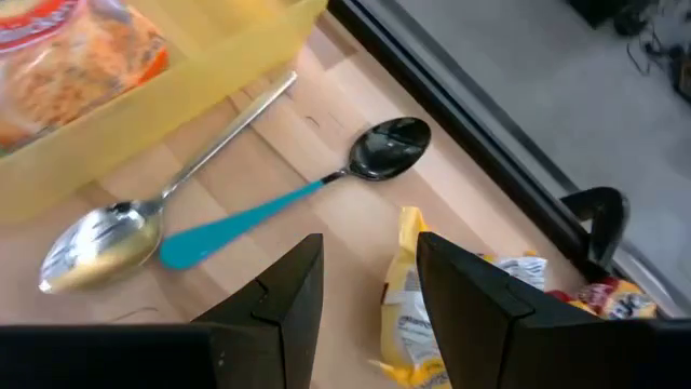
Sliding the camera sideways to get the silver spoon seen at x=103, y=238 out of the shot quickest, which way should it move, right or left? -> right
To place a cup beside the small yellow-white snack packet seen at x=408, y=313 on the side away from the silver spoon seen at x=103, y=238, should it go left or right of the small yellow-white snack packet seen at x=408, y=313 in the image? -> right
Scanning the photo bottom row first and moving up, which gets encountered later, the teal-handled spoon seen at x=323, y=177 or the silver spoon seen at x=103, y=238? -> the teal-handled spoon
